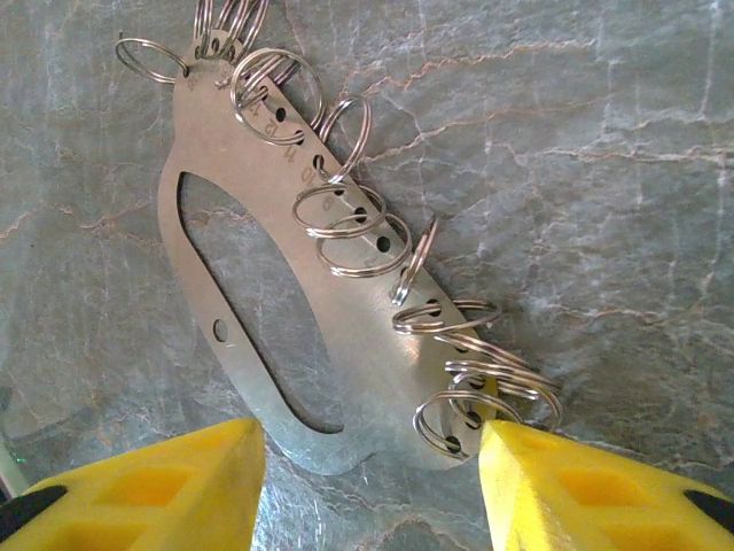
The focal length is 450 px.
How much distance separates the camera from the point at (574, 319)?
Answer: approximately 9.0 cm
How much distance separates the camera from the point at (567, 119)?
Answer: approximately 8.8 cm
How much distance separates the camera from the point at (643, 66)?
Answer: approximately 8.0 cm
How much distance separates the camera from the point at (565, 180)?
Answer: approximately 8.9 cm
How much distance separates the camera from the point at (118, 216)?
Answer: approximately 18.8 cm
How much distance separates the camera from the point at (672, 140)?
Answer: approximately 7.9 cm
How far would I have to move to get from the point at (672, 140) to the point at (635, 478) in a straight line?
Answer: approximately 5.7 cm
